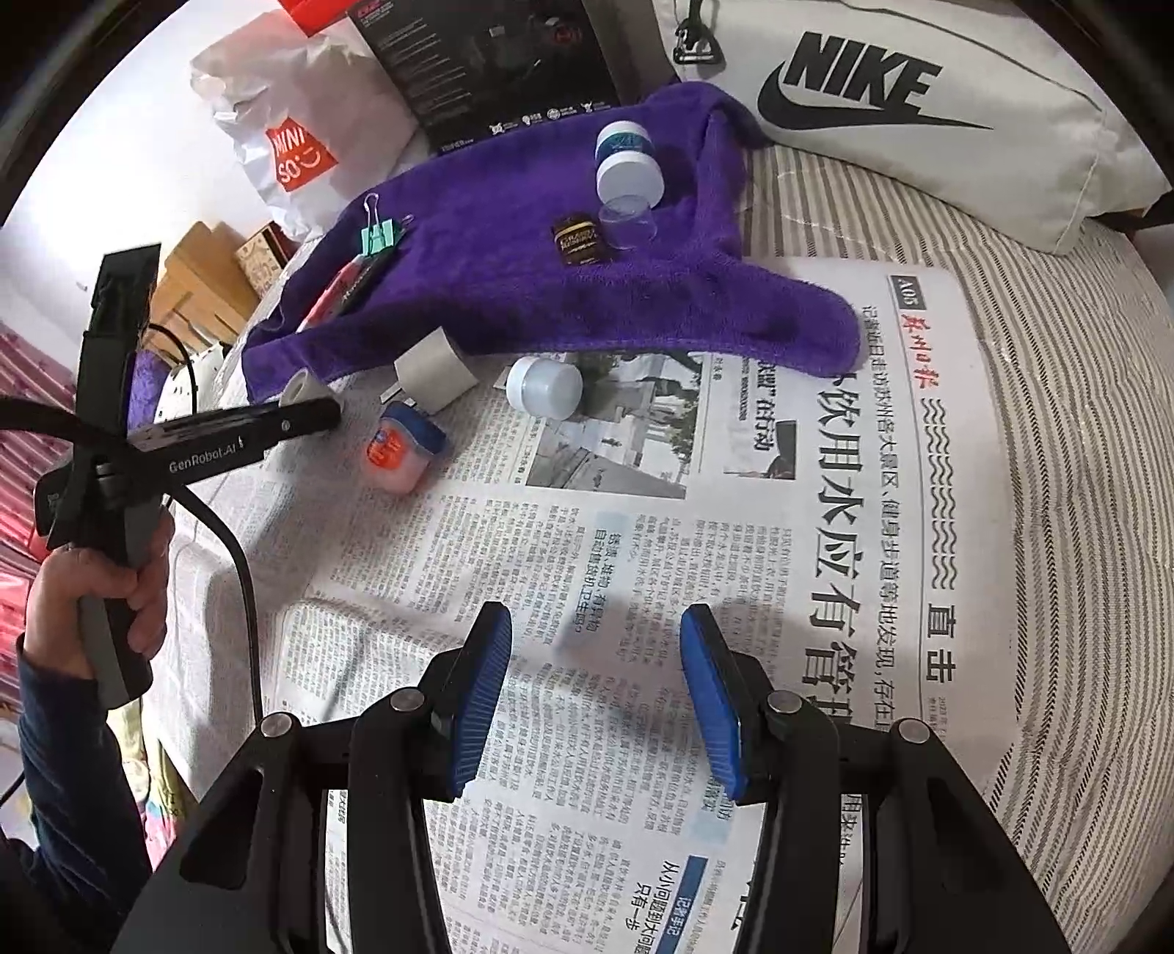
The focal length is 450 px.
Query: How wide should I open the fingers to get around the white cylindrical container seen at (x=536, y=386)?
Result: 0.029m
